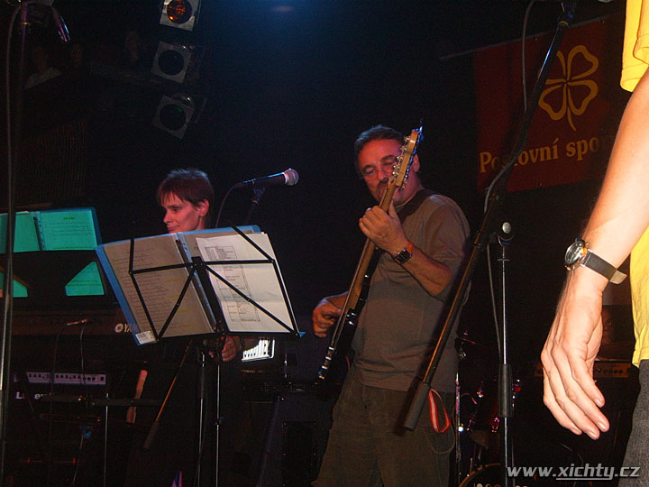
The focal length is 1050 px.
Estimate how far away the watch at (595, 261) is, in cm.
128.0
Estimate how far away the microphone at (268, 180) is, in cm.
310.0
